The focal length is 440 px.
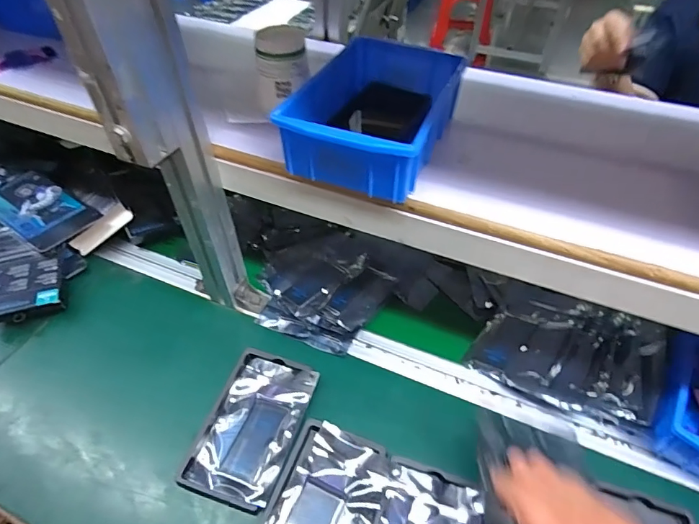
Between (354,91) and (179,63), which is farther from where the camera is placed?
(354,91)

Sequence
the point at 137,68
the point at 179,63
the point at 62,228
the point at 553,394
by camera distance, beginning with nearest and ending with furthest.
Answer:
1. the point at 137,68
2. the point at 179,63
3. the point at 553,394
4. the point at 62,228

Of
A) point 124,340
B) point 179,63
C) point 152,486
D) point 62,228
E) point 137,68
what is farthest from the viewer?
point 62,228

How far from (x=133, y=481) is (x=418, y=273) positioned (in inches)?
16.42

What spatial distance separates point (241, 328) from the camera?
1.876 feet

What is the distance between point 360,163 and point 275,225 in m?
0.33

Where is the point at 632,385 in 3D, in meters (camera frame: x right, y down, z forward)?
(0.313, 0.137, 0.483)

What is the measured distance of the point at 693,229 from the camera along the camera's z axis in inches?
15.21

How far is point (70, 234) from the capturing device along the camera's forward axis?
62.6 centimetres

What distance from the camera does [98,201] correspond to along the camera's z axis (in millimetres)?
675

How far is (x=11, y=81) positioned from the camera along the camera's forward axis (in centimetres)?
57.0

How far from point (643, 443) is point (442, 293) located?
0.28m

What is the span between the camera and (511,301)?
578 millimetres

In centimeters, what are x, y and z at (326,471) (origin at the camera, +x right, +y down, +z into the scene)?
(-2.4, 21.4, 44.6)

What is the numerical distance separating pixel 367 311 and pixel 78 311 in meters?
0.38

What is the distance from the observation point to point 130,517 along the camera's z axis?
0.42m

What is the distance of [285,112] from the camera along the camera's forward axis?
0.38 metres

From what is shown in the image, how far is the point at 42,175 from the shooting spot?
701 mm

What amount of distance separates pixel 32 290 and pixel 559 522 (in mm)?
639

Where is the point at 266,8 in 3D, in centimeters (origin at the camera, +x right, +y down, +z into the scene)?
(-25.9, -78.9, 135.6)

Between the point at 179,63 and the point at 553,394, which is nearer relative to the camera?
the point at 179,63

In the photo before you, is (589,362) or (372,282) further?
(372,282)

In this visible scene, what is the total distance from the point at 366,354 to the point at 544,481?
0.809 feet
